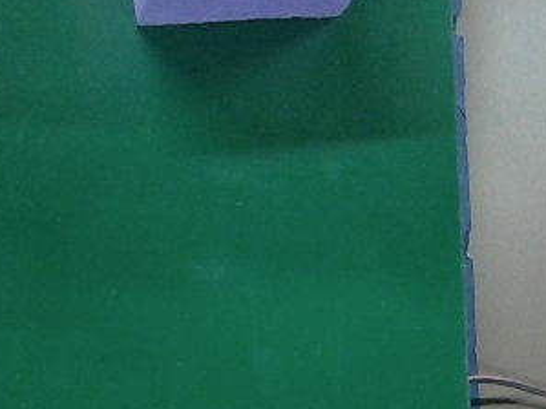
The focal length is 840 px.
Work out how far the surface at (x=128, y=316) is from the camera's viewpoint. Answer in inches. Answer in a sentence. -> The surface at (x=128, y=316) sits 8.2 in from the camera.
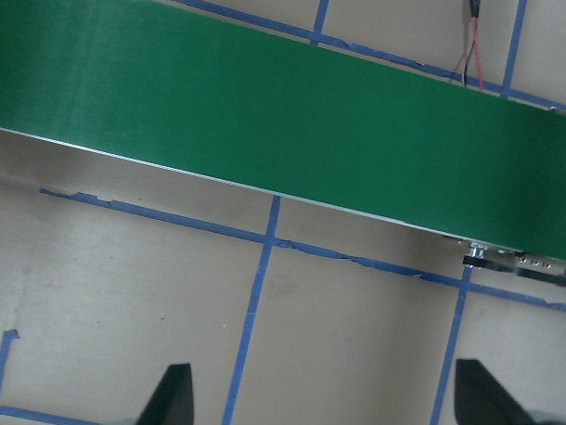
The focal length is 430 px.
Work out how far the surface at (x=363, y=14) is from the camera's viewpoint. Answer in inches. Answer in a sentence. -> The surface at (x=363, y=14) sits 19.3 in from the camera.
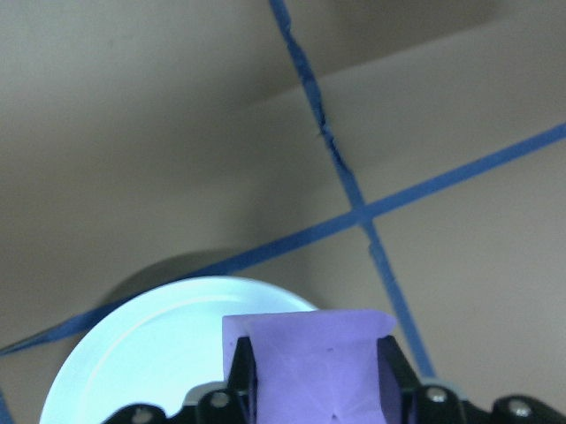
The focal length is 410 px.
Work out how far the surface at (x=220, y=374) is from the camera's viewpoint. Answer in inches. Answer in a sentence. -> The surface at (x=220, y=374) sits 9.6 in from the camera.
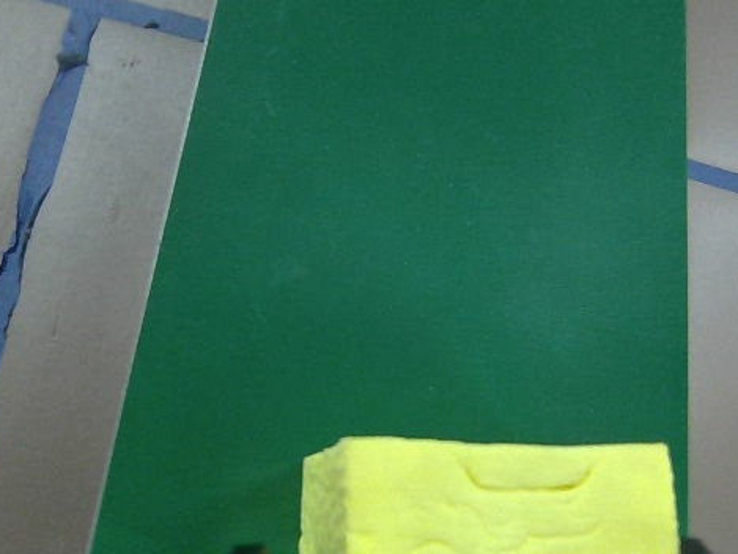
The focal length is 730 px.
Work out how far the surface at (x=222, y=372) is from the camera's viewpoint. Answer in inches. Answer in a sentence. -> The surface at (x=222, y=372) sits 7.1 in from the camera.
